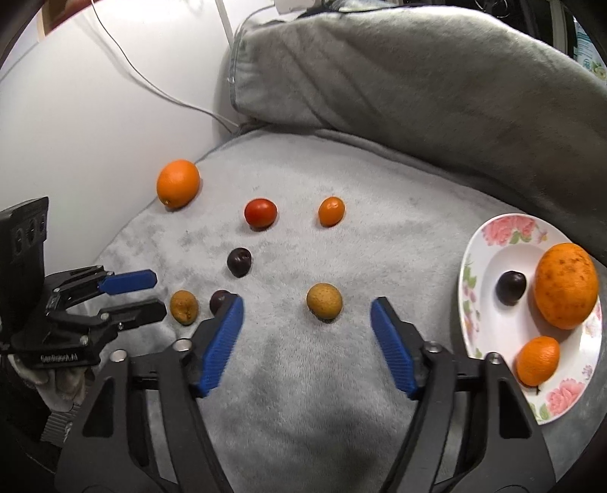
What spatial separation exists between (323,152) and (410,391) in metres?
0.303

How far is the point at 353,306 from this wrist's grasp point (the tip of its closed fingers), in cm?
5.4

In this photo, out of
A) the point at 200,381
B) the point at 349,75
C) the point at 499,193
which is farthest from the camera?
the point at 349,75

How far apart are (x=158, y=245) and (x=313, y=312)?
0.215 m

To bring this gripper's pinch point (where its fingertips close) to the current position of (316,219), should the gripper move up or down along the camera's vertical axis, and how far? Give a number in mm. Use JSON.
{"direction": "up", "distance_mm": 57}

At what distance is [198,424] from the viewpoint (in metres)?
0.043

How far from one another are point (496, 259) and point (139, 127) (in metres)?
0.482

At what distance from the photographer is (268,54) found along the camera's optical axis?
27.9cm

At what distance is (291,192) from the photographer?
0.266 metres

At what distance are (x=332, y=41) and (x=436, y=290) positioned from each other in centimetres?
28.8

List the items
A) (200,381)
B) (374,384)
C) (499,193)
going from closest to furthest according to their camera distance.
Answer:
1. (200,381)
2. (374,384)
3. (499,193)

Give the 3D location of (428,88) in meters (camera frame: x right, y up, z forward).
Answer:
(0.125, 0.152, 0.174)

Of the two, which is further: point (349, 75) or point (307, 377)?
point (349, 75)

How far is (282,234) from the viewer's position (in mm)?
228

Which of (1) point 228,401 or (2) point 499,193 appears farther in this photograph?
(2) point 499,193

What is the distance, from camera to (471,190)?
214 millimetres

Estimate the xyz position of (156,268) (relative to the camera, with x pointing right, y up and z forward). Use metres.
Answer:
(-0.171, -0.033, 0.229)

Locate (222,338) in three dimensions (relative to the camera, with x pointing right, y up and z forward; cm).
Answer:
(-3.4, -4.0, 8.5)

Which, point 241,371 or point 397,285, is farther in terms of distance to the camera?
point 397,285

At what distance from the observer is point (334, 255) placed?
20.1 cm

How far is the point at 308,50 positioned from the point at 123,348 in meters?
0.416

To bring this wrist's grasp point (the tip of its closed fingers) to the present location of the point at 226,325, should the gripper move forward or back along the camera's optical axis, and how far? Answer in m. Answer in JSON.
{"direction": "back", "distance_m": 0.037}

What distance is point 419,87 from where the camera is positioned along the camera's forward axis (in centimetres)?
18.1

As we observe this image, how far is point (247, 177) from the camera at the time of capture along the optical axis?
307mm

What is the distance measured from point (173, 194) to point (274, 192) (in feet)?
0.462

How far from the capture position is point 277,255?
0.214 metres

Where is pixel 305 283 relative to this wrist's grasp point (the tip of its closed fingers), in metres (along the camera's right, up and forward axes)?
(0.000, 0.001, 0.060)
